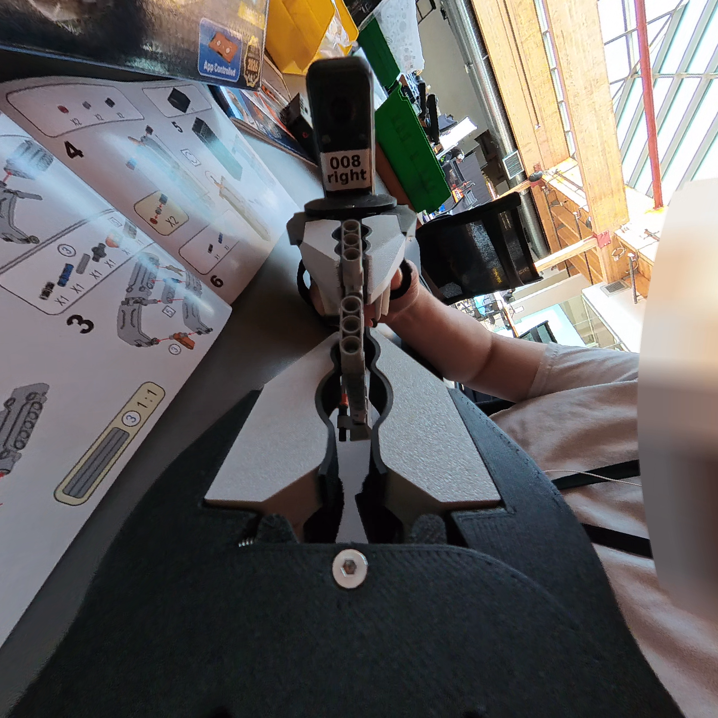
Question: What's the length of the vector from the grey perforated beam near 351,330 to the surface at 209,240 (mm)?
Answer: 130 millimetres.

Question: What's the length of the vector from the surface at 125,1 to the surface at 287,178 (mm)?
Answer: 193 millimetres.

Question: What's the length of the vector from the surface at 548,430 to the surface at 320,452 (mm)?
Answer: 399 millimetres.

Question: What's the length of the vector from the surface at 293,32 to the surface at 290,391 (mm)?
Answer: 537 millimetres.

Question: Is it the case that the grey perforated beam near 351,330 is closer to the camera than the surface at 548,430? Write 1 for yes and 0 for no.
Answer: 1

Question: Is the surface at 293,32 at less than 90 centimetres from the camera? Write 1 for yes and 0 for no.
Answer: 1

